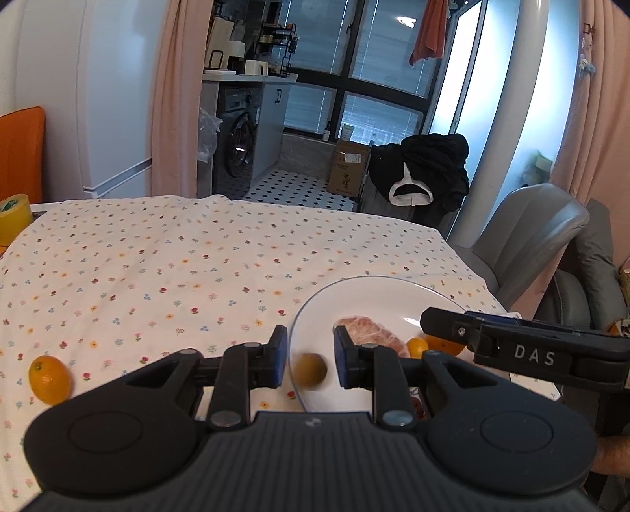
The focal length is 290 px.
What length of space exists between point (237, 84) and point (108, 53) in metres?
0.971

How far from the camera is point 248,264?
1.091 feet

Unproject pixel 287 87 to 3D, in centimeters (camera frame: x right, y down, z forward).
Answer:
(-22.4, -152.9, 221.1)

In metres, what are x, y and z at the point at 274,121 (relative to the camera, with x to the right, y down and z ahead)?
(-0.321, -1.176, 2.210)

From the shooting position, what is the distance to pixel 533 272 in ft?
2.503

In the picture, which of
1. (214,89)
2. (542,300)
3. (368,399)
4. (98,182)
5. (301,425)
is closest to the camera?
(301,425)

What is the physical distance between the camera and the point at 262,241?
1.254 ft

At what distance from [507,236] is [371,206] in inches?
23.75

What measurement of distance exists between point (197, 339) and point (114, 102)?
89.6 cm

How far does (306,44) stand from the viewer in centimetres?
215.4

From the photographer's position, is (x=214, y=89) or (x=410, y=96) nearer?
(x=214, y=89)

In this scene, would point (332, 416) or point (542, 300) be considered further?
point (542, 300)

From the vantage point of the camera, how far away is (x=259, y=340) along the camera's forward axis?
252 mm

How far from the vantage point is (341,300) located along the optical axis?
0.894 feet

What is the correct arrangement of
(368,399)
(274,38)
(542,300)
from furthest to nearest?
(274,38)
(542,300)
(368,399)

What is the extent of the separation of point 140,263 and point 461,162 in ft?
4.105

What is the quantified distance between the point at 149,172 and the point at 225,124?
0.638 meters

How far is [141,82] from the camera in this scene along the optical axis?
0.744 metres

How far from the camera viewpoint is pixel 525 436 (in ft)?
0.143

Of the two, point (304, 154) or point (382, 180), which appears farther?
point (304, 154)

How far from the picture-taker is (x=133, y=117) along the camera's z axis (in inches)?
31.12

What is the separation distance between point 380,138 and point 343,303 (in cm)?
264.6

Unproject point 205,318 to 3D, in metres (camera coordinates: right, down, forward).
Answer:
(-0.101, 0.051, 0.260)
